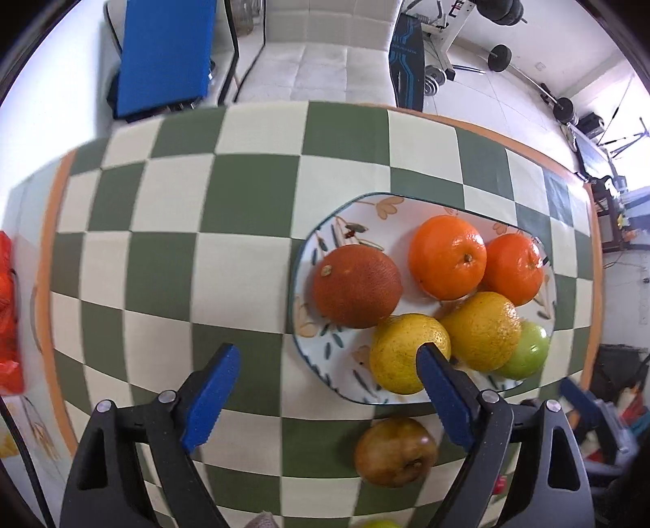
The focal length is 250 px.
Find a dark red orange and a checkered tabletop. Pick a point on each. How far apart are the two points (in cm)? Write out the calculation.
Dark red orange: at (356, 286), depth ≈ 14.0 cm
Checkered tabletop: at (163, 244), depth ≈ 18.6 cm
Gap across the image ≈ 16.6 cm
Depth gap = 18.6 - 14.0 = 4.6 cm
Straight-line distance = √(gap across the image² + depth gap²) = √(16.6² + 4.6²) = 17.2 cm
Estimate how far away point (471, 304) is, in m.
0.158
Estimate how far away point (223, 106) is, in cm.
19.6
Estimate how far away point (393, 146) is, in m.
0.208
